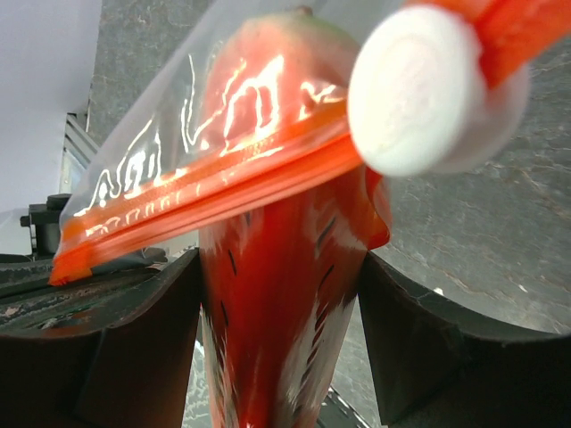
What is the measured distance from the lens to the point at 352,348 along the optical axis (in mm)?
320

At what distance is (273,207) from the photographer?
0.269 ft

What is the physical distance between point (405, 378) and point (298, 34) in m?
0.090

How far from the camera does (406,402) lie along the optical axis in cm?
9.2

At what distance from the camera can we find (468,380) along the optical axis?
0.061 metres

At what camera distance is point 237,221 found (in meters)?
0.087

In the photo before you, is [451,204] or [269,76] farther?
[451,204]

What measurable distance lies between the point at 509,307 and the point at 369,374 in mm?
135

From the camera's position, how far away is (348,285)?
0.114 metres

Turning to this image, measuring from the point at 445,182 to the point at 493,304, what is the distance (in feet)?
0.303

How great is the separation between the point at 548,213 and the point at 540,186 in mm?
18

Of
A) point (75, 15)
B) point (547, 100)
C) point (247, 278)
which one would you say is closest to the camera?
point (247, 278)

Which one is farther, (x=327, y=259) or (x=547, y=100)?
(x=547, y=100)

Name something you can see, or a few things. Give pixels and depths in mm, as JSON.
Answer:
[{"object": "red watermelon wedge", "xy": [277, 358], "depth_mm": 102}, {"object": "red-orange zipper", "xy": [206, 201], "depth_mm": 83}]

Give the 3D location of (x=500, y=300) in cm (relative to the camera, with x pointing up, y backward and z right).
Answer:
(-6.0, -23.9, 15.0)

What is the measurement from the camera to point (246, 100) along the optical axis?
0.080 meters

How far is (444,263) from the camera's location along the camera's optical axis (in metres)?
0.261

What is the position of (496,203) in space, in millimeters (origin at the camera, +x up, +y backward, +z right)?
(8, -235, 144)
